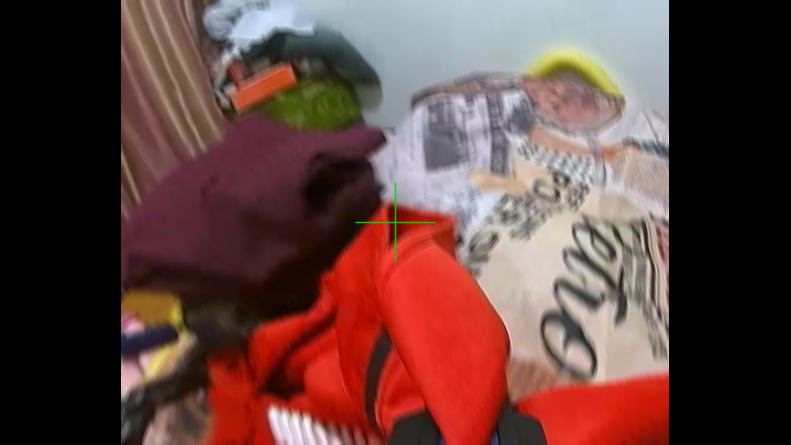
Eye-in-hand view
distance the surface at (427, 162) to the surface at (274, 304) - 14 inches
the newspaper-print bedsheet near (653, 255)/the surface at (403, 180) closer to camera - the newspaper-print bedsheet near (653, 255)
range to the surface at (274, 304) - 12 inches
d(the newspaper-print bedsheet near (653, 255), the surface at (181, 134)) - 72 inches
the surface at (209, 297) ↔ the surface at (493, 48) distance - 52 inches
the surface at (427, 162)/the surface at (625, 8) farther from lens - the surface at (625, 8)
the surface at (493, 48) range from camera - 51 inches
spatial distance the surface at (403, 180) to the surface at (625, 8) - 40 inches
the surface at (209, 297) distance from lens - 11 inches
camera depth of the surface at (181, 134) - 60 inches
